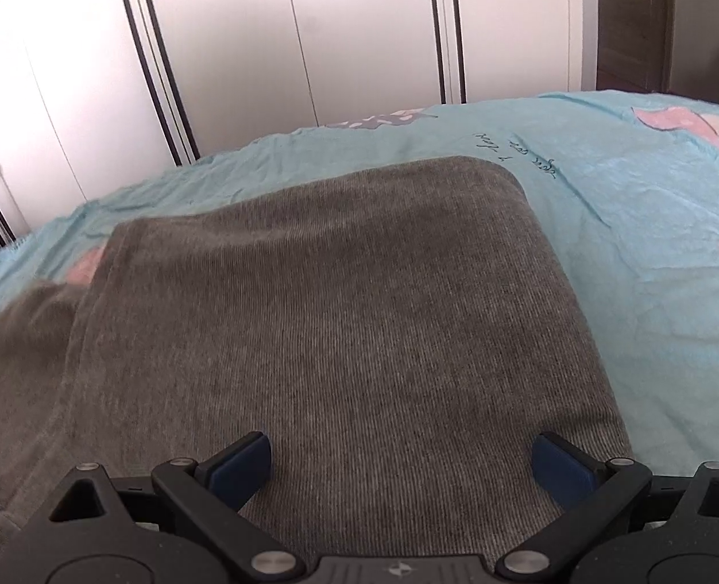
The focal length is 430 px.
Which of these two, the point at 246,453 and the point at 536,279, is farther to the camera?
the point at 536,279

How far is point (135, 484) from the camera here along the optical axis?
82 millimetres

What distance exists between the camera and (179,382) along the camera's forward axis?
0.600ft

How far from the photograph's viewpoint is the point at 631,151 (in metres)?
0.316

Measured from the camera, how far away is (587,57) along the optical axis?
3.659ft

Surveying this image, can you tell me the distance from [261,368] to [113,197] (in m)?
0.439

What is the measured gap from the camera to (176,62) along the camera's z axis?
1.054 m

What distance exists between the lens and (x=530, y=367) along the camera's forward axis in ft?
0.501

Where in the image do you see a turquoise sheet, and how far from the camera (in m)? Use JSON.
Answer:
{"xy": [682, 224], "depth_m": 0.233}

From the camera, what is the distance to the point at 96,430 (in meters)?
0.179

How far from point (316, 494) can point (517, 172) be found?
0.879 feet

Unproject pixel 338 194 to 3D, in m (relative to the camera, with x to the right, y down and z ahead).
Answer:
(-0.012, -0.053, 0.229)

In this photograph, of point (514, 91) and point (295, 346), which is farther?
point (514, 91)

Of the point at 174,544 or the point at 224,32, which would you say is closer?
the point at 174,544

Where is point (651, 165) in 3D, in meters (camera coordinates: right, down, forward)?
(0.246, -0.118, 0.295)

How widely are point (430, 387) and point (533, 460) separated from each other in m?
0.047

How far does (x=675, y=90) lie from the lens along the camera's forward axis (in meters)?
1.789

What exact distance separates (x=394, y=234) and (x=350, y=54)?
1125 mm

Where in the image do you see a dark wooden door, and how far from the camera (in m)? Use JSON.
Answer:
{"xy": [633, 17], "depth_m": 1.872}
